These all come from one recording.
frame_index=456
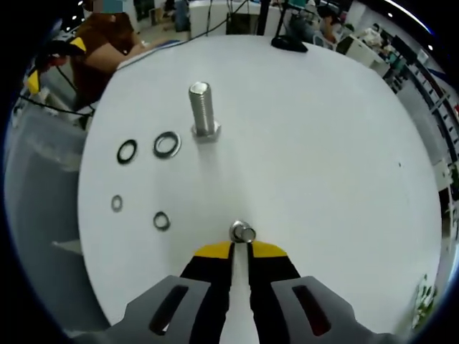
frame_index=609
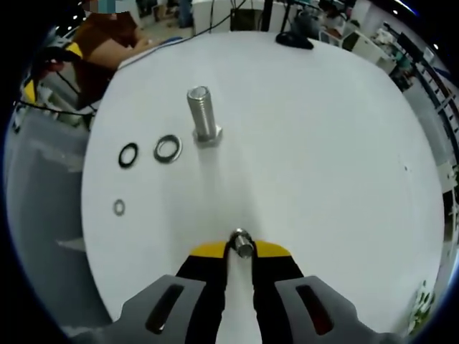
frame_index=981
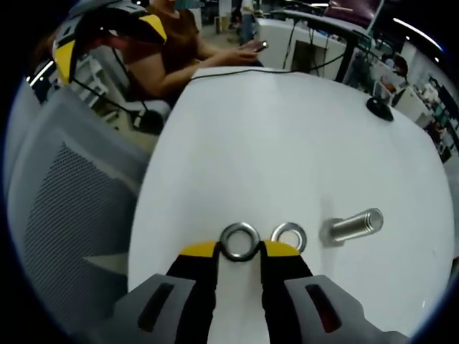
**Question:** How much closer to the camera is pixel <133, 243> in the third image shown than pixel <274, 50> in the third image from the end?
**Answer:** 0.144 m

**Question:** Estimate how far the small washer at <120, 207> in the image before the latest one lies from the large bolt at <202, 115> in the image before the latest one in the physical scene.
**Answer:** 0.138 m

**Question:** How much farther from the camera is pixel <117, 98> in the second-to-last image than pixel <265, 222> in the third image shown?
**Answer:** 0.057 m

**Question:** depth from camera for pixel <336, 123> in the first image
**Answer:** 0.193 m

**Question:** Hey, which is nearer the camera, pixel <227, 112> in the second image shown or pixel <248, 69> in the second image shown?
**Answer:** pixel <227, 112> in the second image shown

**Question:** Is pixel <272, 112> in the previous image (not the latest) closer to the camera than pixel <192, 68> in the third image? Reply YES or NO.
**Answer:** YES

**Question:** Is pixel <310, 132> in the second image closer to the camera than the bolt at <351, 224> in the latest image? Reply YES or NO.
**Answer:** NO

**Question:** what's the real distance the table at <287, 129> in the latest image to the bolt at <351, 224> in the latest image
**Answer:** 0.147 m

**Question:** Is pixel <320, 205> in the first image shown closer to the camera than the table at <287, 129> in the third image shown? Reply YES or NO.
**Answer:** YES

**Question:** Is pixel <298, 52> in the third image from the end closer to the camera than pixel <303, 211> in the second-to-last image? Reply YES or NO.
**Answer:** NO

